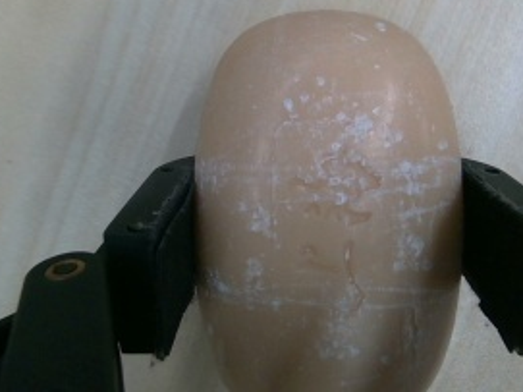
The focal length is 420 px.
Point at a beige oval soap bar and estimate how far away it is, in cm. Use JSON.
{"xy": [329, 159], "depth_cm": 7.3}
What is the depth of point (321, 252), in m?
0.073
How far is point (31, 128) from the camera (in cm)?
11.5
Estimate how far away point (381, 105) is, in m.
0.075
